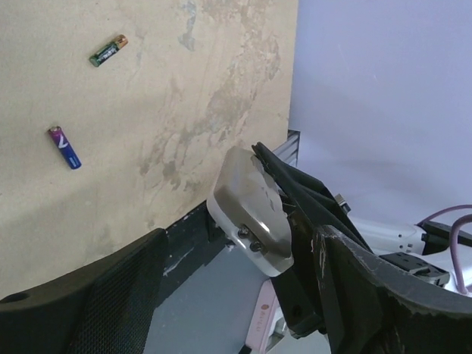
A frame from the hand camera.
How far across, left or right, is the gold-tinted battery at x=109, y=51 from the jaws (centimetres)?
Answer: 13.6 left
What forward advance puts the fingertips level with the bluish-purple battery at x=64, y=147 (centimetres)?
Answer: 13.3
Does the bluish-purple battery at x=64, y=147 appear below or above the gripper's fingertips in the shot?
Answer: above
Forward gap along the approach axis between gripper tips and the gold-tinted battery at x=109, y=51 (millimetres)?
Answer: 213
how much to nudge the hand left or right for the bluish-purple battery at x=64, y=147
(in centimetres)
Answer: 17.0 left
